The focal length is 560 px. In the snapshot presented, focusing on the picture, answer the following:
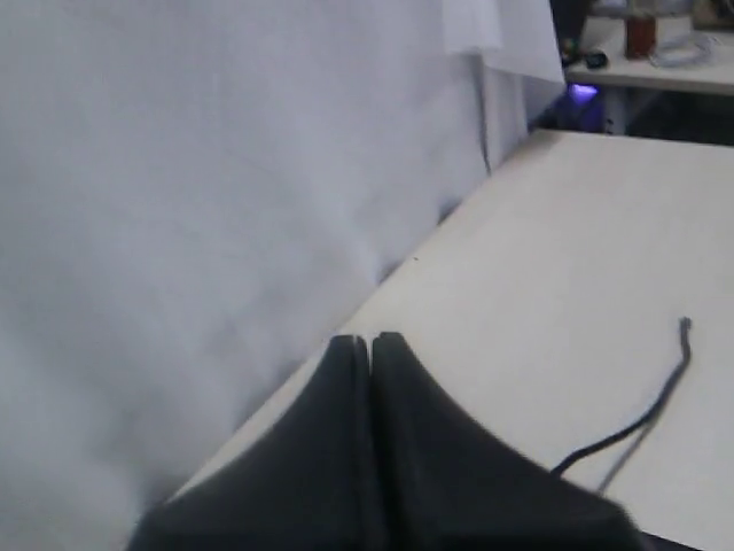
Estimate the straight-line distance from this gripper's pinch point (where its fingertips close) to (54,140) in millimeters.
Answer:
454

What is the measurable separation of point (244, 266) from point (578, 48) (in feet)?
3.814

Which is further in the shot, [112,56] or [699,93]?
[699,93]

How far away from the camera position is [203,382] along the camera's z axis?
64.0cm

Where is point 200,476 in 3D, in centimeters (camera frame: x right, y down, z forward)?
(-18.8, 25.8, 64.7)

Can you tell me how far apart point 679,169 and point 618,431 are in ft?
1.757

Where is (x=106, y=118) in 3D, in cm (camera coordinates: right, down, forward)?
(-22.8, -11.5, 50.0)

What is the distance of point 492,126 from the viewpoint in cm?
104.6

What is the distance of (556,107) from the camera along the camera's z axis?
4.377 feet

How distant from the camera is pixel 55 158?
47.6 cm

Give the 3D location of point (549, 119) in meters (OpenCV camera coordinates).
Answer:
(0.415, -0.292, 1.275)

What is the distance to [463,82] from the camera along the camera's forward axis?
0.951m

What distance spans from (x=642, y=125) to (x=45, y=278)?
1443 mm

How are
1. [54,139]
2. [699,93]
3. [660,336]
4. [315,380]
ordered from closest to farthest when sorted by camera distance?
[315,380], [54,139], [660,336], [699,93]

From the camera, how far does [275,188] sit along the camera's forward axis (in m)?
0.667

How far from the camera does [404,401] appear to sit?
8.6 cm

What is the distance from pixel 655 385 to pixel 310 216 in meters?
0.436

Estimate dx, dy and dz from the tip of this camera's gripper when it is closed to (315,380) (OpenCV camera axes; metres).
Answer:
(-0.010, -0.010, -0.025)

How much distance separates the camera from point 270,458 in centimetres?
7.1

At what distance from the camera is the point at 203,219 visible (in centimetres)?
59.8

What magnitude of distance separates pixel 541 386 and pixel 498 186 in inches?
18.25

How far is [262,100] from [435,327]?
14.24 inches

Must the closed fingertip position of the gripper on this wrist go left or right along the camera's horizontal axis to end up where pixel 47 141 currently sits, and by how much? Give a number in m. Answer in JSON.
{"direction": "left", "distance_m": 0.263}

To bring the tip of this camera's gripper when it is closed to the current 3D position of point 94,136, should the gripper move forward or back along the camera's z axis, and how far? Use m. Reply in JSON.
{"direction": "forward", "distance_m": 0.377}

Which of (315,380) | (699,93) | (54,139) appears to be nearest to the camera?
(315,380)

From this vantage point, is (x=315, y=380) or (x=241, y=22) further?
(x=241, y=22)
